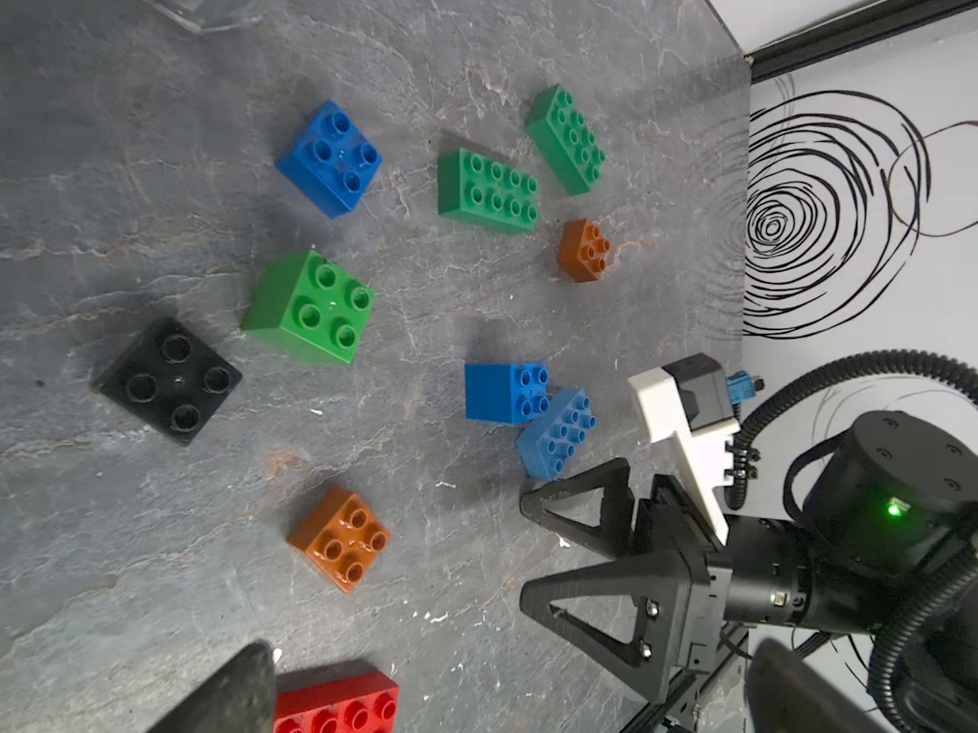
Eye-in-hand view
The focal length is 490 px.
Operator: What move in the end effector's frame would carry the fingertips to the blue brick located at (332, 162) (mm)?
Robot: The TCP reaches the blue brick located at (332, 162) after a tool-frame translation of 75 millimeters to the left, 72 millimeters up and 169 millimeters forward.
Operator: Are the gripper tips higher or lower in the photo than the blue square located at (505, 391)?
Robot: The gripper tips are lower in the photo.
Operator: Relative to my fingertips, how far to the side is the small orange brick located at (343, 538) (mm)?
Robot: I'd say 74 millimeters to the left.
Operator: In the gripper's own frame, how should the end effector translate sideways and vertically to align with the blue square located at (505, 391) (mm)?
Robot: To line the gripper up with the blue square located at (505, 391) in its own frame, it should move 1 millimeter to the left and 42 millimeters down.
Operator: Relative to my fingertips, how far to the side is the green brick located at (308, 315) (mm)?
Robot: I'd say 76 millimeters to the left.
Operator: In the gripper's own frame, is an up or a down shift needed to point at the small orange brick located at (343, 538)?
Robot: For pointing at the small orange brick located at (343, 538), the required vertical shift in gripper coordinates is down.
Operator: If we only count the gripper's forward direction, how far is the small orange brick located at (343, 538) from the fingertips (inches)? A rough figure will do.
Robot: That'd be 4 inches.
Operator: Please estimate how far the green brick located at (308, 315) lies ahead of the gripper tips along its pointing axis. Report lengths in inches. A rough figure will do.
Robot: About 5 inches, forward only.
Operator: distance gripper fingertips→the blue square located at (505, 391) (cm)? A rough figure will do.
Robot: Around 19 centimeters to the blue square located at (505, 391).
